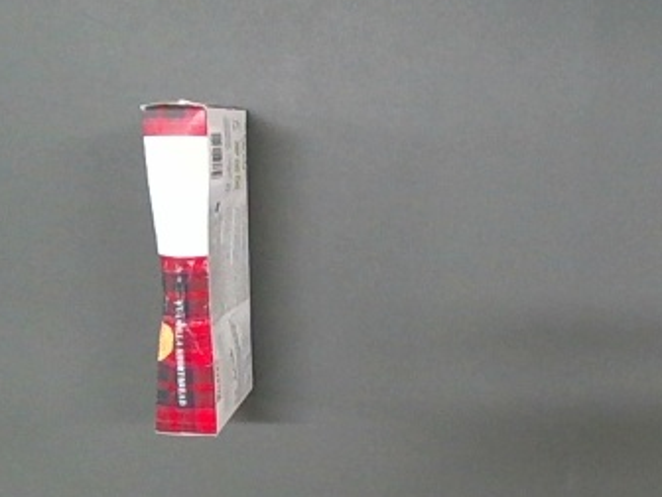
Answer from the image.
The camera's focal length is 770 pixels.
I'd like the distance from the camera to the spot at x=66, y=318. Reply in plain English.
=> The scene depth at the spot at x=66, y=318 is 58.2 centimeters.
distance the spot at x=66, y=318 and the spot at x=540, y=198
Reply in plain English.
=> The actual distance between the spot at x=66, y=318 and the spot at x=540, y=198 is close to 35.4 centimeters.
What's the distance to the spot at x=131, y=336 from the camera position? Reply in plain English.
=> The spot at x=131, y=336 has a depth from the camera of 57.8 centimeters.
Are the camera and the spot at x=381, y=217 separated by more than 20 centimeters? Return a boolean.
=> true
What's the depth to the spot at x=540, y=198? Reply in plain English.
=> From the lens, the spot at x=540, y=198 is about 52.8 centimeters away.
